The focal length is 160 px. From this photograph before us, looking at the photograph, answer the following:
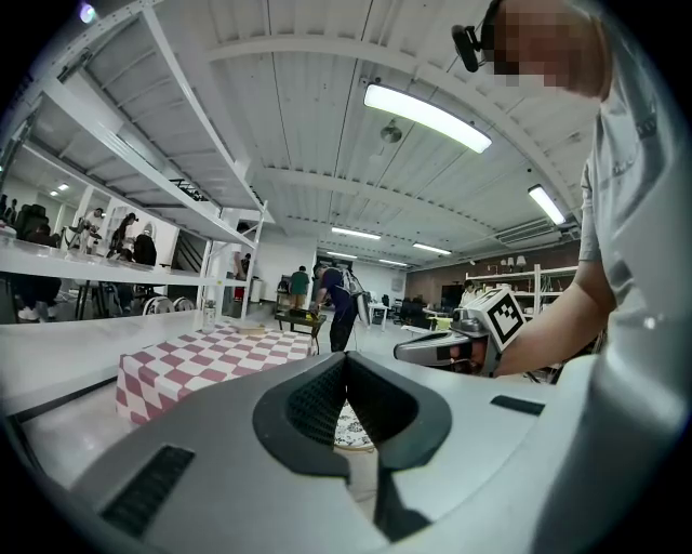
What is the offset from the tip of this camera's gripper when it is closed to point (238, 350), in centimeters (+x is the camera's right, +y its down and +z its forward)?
(-48.7, 28.6, 50.6)

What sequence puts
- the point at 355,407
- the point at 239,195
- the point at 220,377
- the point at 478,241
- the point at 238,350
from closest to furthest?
the point at 355,407 < the point at 220,377 < the point at 238,350 < the point at 239,195 < the point at 478,241

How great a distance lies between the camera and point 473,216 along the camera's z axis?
277.3 centimetres

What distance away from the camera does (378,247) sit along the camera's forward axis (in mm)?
4987

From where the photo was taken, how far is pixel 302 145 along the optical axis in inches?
72.94

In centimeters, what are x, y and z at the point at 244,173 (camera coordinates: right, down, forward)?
(-132.0, -132.3, 174.5)

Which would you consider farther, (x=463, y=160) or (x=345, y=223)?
(x=345, y=223)

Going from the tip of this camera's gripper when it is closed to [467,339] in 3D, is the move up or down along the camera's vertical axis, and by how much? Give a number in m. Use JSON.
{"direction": "down", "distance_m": 0.034}

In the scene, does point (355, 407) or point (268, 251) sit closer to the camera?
point (355, 407)

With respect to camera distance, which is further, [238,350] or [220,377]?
[238,350]

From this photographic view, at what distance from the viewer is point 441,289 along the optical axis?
14.867ft

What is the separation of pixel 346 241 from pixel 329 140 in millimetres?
3417

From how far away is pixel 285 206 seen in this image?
144.17 inches

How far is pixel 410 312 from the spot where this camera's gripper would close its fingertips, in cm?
535.0

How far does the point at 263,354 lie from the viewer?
0.64 meters

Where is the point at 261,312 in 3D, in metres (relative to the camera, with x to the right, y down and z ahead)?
(-2.123, 0.952, 3.791)

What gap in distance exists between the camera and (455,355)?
18.3 centimetres

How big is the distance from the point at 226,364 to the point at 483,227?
4446 mm

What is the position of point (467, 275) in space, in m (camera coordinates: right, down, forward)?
(3.380, 0.028, 3.921)

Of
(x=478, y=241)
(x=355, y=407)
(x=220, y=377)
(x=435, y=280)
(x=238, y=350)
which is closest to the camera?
(x=355, y=407)

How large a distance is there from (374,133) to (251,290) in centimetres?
510.2

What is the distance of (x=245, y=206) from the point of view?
1565 mm

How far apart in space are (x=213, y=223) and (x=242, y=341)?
81.5 cm

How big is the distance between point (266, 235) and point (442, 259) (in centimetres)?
577.5

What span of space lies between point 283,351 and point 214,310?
1.434 ft

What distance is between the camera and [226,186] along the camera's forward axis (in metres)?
1.18

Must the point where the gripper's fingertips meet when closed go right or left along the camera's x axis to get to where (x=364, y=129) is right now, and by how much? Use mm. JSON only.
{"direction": "right", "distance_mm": 215}
